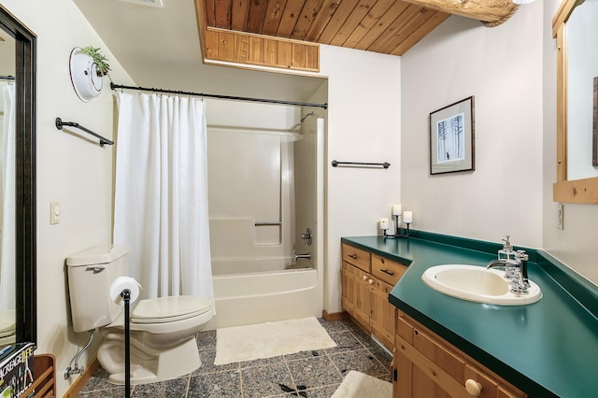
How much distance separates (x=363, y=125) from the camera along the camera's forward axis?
8.69 ft

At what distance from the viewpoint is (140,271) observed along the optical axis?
6.97 ft

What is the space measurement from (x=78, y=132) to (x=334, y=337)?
226 centimetres

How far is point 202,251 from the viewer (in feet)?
7.25

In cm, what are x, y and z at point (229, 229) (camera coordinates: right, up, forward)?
(-84, -37, 336)

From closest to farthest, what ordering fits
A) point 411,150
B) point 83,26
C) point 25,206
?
point 25,206, point 83,26, point 411,150

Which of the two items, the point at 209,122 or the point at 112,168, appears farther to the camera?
the point at 209,122

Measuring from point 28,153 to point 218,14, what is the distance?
5.39 ft

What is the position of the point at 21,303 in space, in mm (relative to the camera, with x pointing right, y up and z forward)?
(-1182, -443, 1186)

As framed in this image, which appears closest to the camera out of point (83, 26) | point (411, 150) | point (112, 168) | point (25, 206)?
point (25, 206)

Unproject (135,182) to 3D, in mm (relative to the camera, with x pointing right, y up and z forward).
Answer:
(-1244, 124, 2115)

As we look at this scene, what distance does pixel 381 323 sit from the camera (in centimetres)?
194

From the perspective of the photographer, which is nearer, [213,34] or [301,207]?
[213,34]

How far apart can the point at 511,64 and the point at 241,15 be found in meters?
1.91

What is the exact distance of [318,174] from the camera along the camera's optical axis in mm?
2633

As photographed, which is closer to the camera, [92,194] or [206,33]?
[92,194]

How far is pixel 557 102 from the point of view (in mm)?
1346

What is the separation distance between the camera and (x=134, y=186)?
6.93 feet

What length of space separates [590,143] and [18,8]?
7.62 feet

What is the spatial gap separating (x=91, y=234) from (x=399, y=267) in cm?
199

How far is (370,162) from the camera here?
2660mm

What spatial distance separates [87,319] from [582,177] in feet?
8.12

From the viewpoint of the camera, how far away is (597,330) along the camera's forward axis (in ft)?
2.52
